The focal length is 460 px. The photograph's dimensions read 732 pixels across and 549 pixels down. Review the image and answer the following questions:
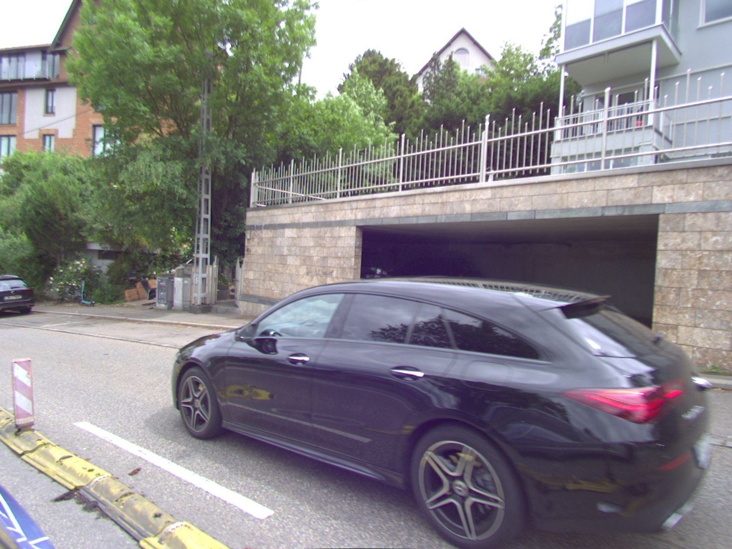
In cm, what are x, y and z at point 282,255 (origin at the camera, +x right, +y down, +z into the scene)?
(-244, -53, 1324)

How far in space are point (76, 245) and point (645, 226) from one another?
21.5 m

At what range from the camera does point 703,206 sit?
619 centimetres

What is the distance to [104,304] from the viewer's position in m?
19.5

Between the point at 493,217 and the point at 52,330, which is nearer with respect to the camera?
the point at 493,217

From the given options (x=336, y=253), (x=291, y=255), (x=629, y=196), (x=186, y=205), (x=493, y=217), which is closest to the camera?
(x=629, y=196)

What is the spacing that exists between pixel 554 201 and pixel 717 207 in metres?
2.17

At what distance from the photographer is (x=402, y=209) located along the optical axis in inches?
391

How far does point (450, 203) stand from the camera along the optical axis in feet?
29.7

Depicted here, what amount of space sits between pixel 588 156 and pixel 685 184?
149 cm

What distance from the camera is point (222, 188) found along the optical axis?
17340 millimetres

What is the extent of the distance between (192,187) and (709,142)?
15.7m

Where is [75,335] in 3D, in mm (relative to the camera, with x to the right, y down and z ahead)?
(-7573, 1533, 11858)

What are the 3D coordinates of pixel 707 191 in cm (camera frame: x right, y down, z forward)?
(457, -109, 613)

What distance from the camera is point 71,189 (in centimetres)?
2032

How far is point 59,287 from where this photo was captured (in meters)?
19.6

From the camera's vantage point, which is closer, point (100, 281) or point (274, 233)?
point (274, 233)

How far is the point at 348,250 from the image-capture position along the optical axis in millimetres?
11178

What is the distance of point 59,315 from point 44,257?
7.74m

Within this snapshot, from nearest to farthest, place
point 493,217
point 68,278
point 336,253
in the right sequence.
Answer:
point 493,217
point 336,253
point 68,278

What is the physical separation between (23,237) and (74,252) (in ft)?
11.2

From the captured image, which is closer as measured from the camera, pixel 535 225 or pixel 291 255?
pixel 535 225

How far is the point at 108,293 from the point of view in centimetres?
1963
